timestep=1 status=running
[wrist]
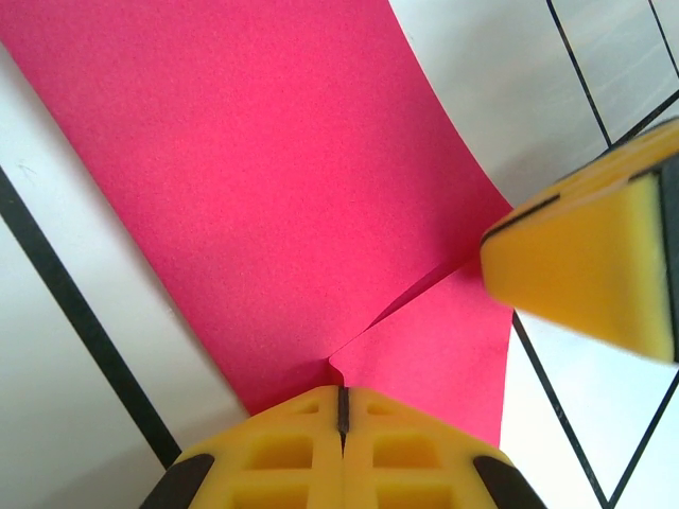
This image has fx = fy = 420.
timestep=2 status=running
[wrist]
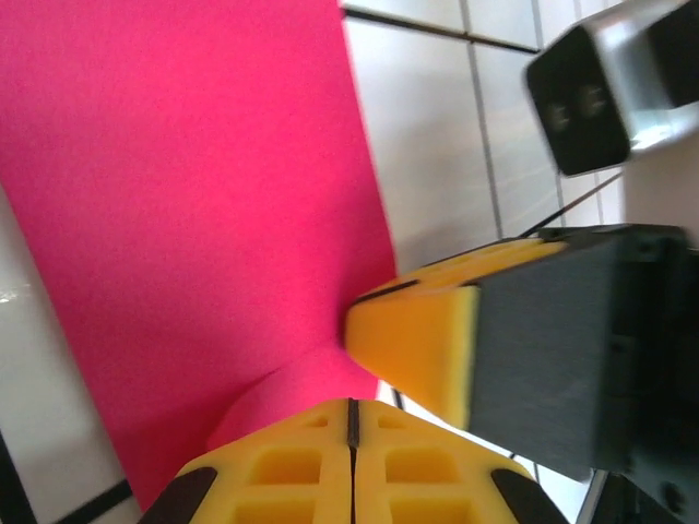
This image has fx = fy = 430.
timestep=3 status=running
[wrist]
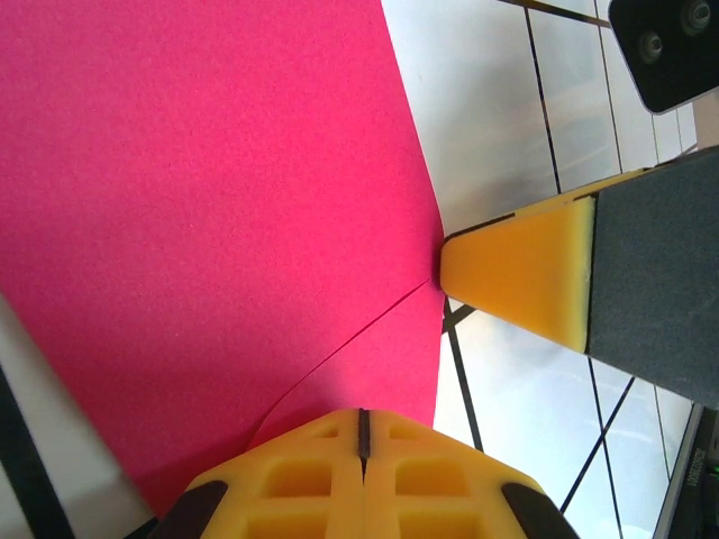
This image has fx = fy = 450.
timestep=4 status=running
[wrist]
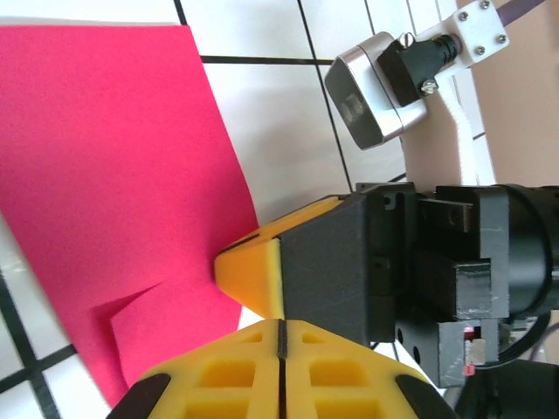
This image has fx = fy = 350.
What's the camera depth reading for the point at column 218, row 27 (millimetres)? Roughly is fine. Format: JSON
{"value_mm": 179}
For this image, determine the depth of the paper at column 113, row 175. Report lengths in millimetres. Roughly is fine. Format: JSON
{"value_mm": 133}
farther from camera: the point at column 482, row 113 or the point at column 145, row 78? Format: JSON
{"value": "point at column 482, row 113"}
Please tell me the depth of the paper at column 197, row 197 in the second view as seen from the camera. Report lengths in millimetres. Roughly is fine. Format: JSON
{"value_mm": 96}
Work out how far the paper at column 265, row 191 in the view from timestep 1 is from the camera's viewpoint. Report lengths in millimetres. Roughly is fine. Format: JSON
{"value_mm": 96}
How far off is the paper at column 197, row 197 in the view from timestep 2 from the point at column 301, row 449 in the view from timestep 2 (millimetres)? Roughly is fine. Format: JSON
{"value_mm": 58}
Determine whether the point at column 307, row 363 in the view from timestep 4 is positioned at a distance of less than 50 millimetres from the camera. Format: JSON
{"value": false}
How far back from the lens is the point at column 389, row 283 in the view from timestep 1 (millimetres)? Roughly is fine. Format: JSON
{"value_mm": 110}
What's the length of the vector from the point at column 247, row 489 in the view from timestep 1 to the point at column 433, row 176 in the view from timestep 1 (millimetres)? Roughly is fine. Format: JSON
{"value_mm": 95}
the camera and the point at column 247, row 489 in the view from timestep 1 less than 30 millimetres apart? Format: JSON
{"value": false}
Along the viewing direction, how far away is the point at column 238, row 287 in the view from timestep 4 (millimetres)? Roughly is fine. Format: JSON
{"value_mm": 145}
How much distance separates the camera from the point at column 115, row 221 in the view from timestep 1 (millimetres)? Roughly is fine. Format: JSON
{"value_mm": 80}
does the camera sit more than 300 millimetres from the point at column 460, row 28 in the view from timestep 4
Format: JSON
{"value": false}
